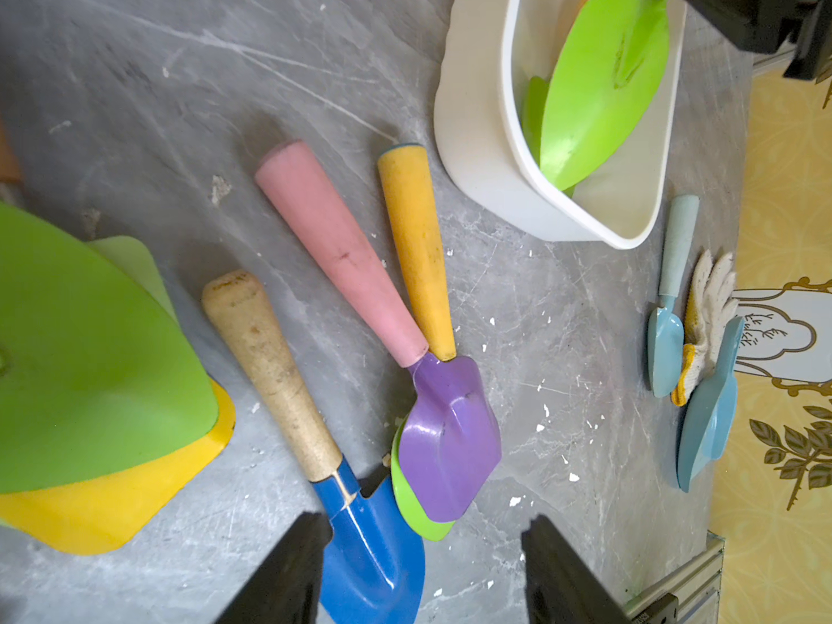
Comparing the purple shovel at (x=449, y=448) and the yellow handle at (x=404, y=163), the object at the greater distance from the gripper's fingertips is the yellow handle.
Direction to move the gripper sideways, away from the pink handle at (x=291, y=177): right.
In image terms, the vertical direction the blue shovel at (x=374, y=554) must move to reach the pink handle at (x=291, y=177) is up.
Relative to the gripper, the blue shovel at (x=374, y=554) is on the left.
